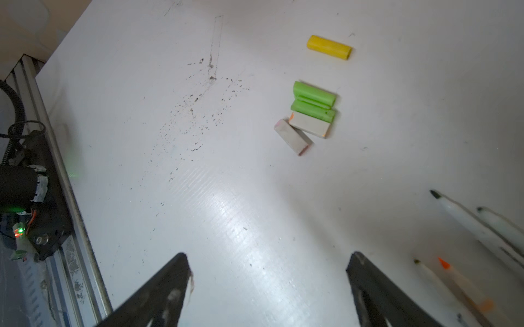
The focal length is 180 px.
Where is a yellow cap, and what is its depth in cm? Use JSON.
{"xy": [332, 48], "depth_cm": 17.7}
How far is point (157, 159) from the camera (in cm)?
23.5
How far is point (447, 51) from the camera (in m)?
0.154
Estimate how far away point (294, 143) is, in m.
0.174
